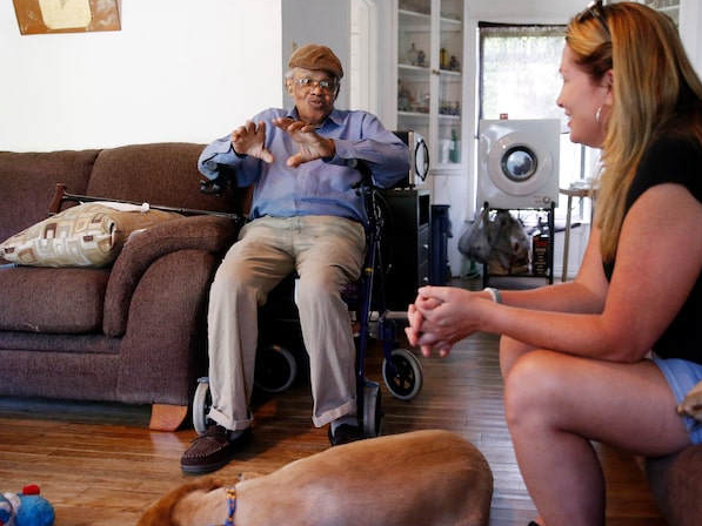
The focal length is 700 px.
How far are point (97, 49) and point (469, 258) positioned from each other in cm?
344

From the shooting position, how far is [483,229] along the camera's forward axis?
5.70 meters

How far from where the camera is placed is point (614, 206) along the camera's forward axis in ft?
3.85

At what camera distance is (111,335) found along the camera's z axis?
2394 mm

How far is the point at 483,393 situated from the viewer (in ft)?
8.74

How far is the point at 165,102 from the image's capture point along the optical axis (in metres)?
3.51

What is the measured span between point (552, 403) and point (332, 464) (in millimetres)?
515

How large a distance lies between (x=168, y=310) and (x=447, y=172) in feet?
14.1

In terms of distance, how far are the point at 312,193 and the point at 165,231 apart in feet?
1.74

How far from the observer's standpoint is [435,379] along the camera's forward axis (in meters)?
2.87

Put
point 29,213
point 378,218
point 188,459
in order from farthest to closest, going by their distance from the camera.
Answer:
point 29,213 → point 378,218 → point 188,459

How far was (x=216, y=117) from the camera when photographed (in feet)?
11.3

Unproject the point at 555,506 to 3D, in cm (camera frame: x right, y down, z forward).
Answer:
(33, 40, 111)

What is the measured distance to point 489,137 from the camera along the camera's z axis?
5.69 metres

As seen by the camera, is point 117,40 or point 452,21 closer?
point 117,40

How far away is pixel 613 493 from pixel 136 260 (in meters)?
1.64

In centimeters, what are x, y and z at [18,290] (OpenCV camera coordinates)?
(-113, 10, 245)

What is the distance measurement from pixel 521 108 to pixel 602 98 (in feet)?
18.1

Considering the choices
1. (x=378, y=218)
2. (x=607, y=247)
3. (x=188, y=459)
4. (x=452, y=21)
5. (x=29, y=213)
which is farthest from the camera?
(x=452, y=21)

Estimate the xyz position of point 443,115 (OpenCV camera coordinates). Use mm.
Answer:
(822, -1300, 6160)

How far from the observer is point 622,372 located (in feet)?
3.46

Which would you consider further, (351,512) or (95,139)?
(95,139)

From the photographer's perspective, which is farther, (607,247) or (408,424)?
(408,424)
